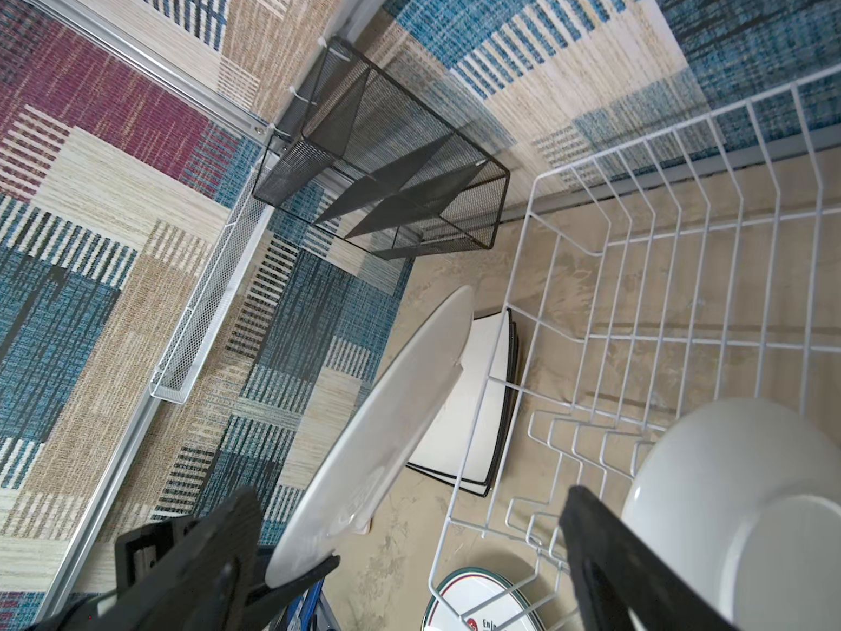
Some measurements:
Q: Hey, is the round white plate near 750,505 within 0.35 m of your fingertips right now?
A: Yep.
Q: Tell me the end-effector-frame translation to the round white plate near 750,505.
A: 0.175 m right; 0.083 m down; 0.059 m forward.
